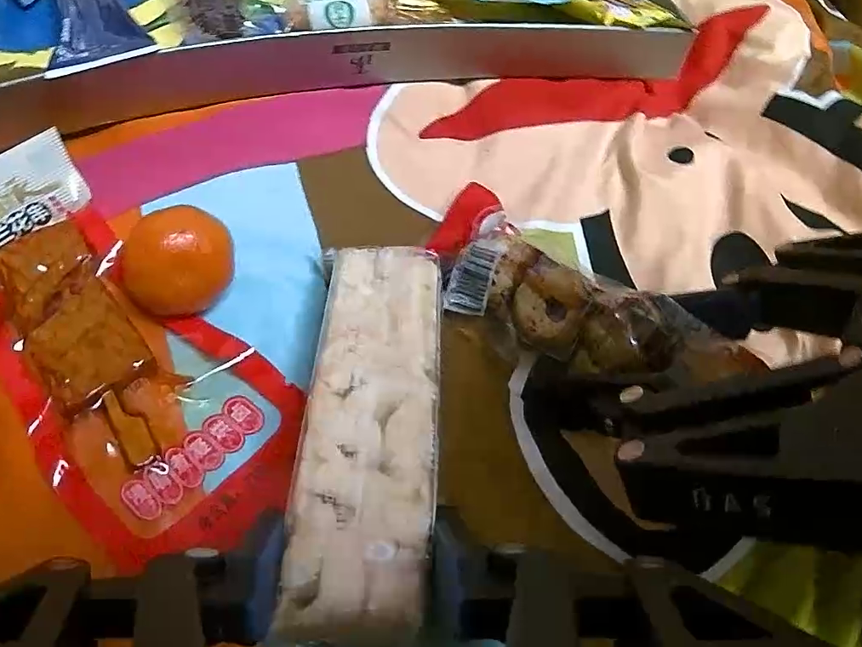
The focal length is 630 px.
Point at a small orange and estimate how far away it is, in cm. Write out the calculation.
Location: (178, 260)
Endpoints: (138, 307), (214, 216)
Size in pixels = √((214 − 138)² + (307 − 216)²) = 119 px
Real size ≈ 3.8 cm
Depth = focal length × real size / size in pixels = 630 × 3.8 / 119 = 20.1 cm
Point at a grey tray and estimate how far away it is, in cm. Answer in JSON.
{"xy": [333, 64], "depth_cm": 24.0}
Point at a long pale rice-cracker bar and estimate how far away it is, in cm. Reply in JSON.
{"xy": [372, 413], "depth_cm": 17.0}
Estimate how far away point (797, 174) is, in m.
0.258
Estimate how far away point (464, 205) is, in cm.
24.1
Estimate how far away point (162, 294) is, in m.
0.192
